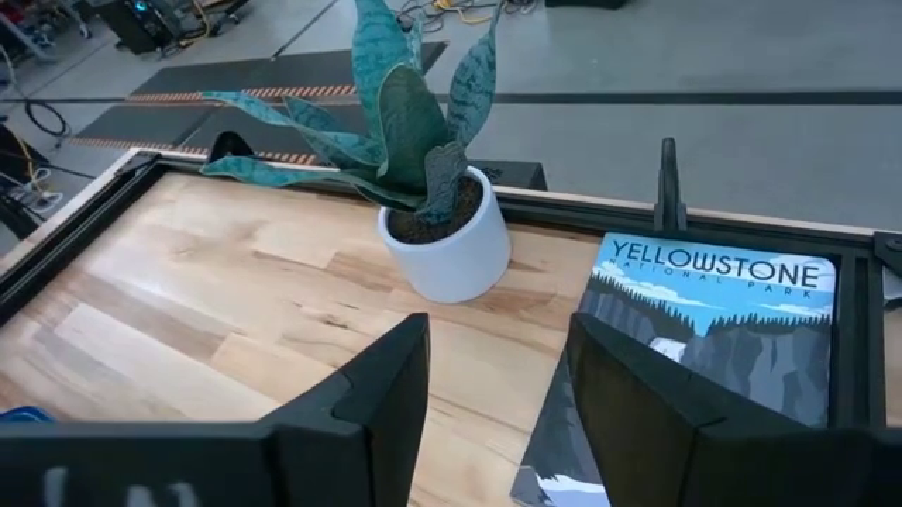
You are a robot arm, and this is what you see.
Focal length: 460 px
If the wrist camera were rolled a half turn about its viewing axis before the shot, which side of the Yellowstone booklet would the potted plant appear on, right or left?
[a] right
[b] left
[a] right
Along the camera's left-right direction, which way would the Yellowstone booklet have to move to get farther from the potted plant: left or right?
[a] right
[b] left
[a] right
